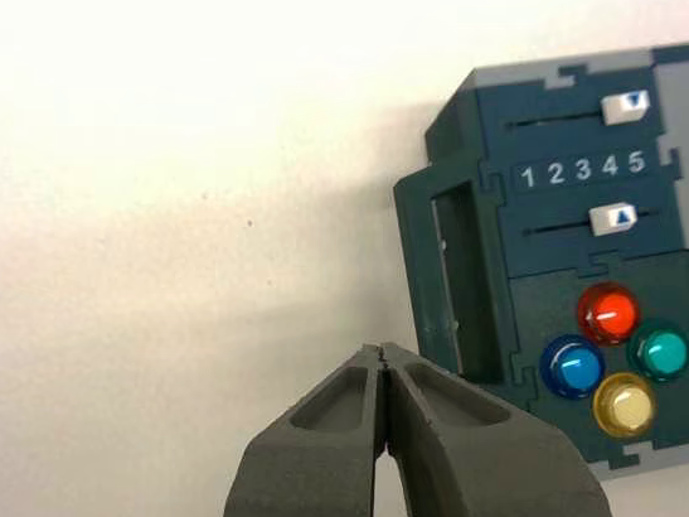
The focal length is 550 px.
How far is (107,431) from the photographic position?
344 millimetres

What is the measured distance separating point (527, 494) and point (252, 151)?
32.0 cm

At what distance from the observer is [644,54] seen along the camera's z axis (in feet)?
0.950

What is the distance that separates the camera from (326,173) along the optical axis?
14.39 inches

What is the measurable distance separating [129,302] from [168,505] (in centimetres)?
13.3

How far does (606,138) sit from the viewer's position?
285 millimetres

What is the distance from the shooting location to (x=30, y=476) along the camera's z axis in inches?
13.29

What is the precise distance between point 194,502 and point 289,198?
206 mm

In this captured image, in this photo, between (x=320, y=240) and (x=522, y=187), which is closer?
(x=522, y=187)

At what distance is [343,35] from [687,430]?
31.2 centimetres

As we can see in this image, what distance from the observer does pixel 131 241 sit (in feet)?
1.154

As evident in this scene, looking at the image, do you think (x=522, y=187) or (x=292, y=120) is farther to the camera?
(x=292, y=120)

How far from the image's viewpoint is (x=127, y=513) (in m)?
0.342

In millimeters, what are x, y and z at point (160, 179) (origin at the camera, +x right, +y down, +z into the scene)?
(-119, -51, 356)

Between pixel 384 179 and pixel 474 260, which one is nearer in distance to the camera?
pixel 474 260

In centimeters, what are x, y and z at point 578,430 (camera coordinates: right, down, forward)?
(11.9, 8.8, 27.4)

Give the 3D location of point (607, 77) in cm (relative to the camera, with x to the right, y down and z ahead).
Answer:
(13.8, -9.5, 28.7)

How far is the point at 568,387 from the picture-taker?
0.267m

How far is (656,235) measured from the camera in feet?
0.932

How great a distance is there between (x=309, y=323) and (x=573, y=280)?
16.5cm

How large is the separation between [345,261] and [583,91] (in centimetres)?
17.2
